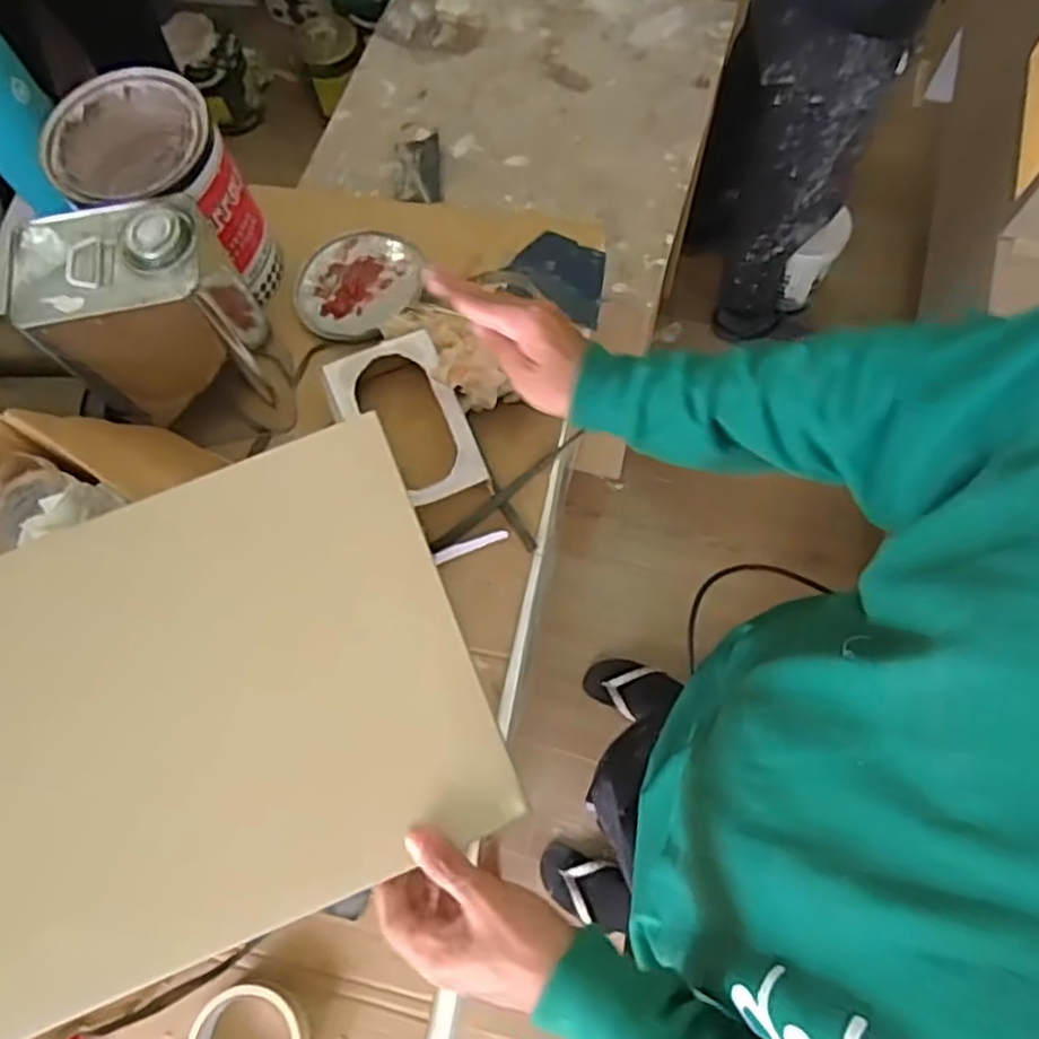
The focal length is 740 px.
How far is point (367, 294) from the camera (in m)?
0.852
